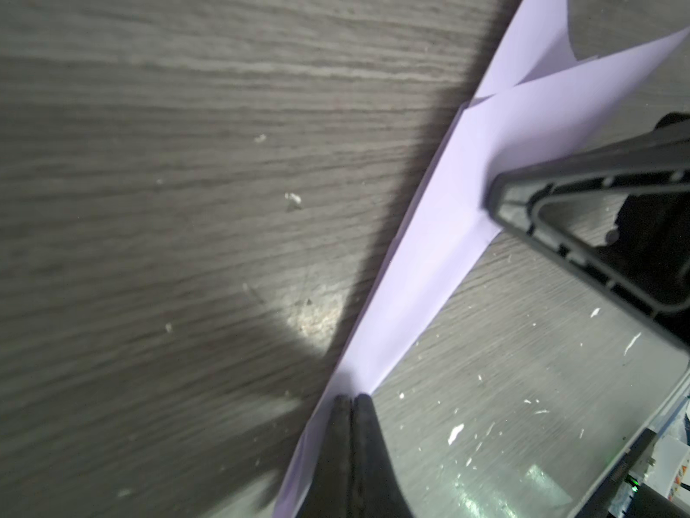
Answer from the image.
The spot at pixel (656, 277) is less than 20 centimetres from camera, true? Yep.
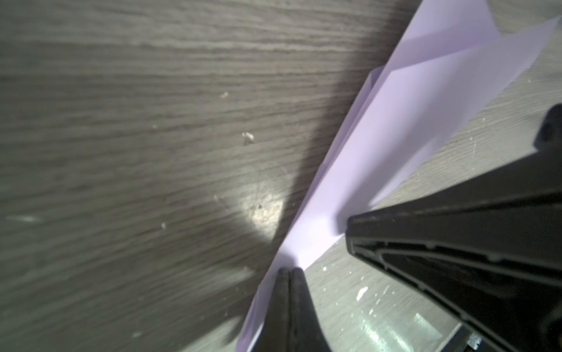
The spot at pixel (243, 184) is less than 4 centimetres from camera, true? Nope.
